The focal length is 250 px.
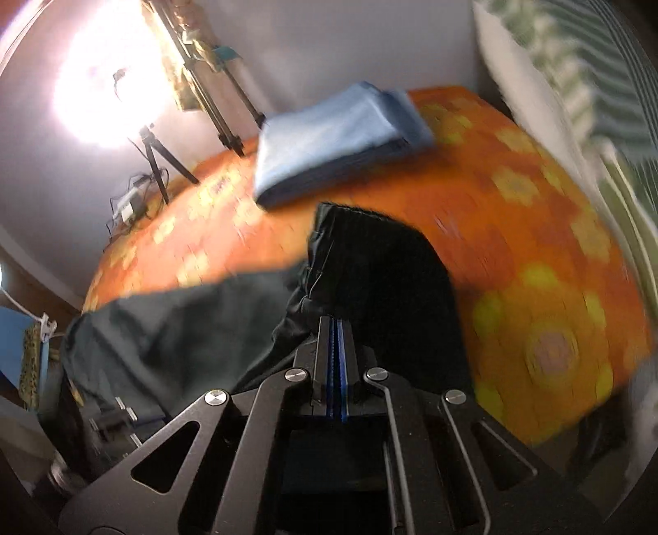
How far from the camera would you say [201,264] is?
0.344m

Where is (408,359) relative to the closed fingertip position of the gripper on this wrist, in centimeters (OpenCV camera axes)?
(5.5, 3.3, 4.0)

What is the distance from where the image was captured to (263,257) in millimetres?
309

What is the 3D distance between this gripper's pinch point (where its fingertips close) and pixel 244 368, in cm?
13.8

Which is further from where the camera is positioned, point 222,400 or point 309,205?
point 309,205

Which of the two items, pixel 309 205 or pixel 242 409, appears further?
pixel 309 205

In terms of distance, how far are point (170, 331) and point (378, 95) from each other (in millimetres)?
471

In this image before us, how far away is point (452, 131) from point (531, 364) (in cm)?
35.7

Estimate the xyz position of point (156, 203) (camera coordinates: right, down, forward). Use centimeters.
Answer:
(-47.9, -15.9, 56.8)

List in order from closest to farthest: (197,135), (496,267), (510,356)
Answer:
(510,356) < (496,267) < (197,135)

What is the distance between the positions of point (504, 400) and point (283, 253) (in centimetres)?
27.8

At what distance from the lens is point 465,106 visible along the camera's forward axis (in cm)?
38.3

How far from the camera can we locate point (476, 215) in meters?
0.249

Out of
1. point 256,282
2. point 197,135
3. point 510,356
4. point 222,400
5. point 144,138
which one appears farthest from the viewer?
point 197,135

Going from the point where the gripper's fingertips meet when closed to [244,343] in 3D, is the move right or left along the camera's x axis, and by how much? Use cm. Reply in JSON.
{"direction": "left", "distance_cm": 8.7}

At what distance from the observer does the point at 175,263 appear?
37.3 centimetres

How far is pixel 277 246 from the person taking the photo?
1.022 feet

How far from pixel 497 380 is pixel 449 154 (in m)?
0.299

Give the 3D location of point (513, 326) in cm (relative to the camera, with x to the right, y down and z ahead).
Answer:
(16.1, 5.7, 17.7)

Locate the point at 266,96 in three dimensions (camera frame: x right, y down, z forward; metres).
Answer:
(-0.145, -0.373, 0.474)

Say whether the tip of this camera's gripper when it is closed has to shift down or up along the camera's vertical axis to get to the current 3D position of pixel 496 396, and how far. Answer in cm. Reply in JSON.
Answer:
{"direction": "down", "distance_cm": 7.2}

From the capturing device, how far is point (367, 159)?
0.311 m

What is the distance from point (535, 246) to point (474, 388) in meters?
0.161

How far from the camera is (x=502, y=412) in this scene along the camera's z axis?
0.468ft

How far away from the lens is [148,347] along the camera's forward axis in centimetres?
26.3

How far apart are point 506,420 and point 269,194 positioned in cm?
37.5

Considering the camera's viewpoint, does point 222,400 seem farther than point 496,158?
No
